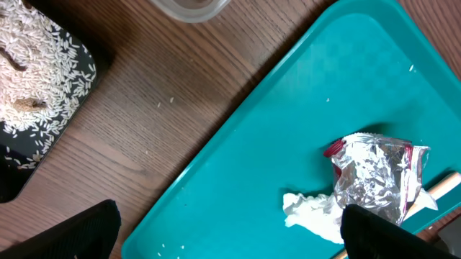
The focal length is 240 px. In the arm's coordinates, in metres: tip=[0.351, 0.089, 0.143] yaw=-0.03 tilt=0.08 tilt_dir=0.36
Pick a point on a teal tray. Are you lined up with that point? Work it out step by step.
Teal tray: at (362, 78)
Going straight down, the gripper lands at: (219, 101)
Error right in the image ~ 0.140 m
Error up in the image ~ 0.023 m
Image right, in the arm's axes = (cos(yaw), sin(yaw)) = (cos(-0.03), sin(-0.03)) = (1.000, -0.030)
Image up, in the arm's axes = (-sin(yaw), cos(yaw)) = (0.030, 1.000)
Move = error right * image right + error up * image up = 0.140 * (1.000, -0.030) + 0.023 * (0.030, 1.000) = (0.141, 0.019) m
Target = tip + move = (0.351, 0.089) + (0.141, 0.019) = (0.492, 0.108) m
Distance to move = sqrt(0.141**2 + 0.019**2) = 0.142 m
Lined up (within 0.02 m)? 0.142 >= 0.02, so no
